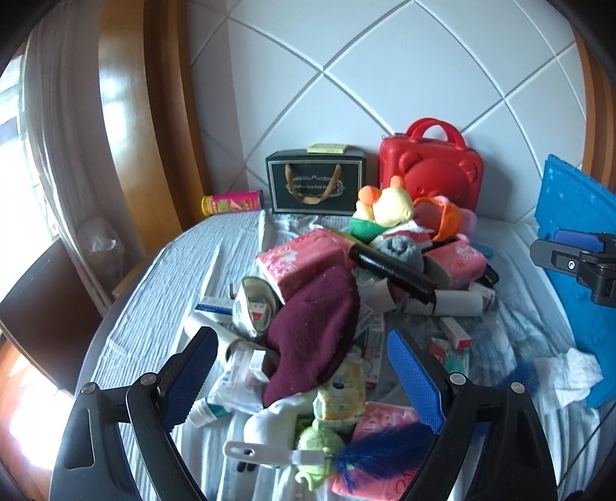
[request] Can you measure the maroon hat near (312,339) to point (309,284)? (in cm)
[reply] 9.5 cm.
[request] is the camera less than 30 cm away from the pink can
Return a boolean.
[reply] False
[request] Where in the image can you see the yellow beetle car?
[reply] The camera can't see the yellow beetle car from here.
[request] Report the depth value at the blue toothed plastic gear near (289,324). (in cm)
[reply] The camera can't see the blue toothed plastic gear from here.
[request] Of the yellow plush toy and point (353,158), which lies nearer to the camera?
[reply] The yellow plush toy.
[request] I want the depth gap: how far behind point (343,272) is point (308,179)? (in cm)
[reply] 33.8 cm.
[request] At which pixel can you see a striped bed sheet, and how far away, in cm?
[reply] (146,308), 42.5 cm
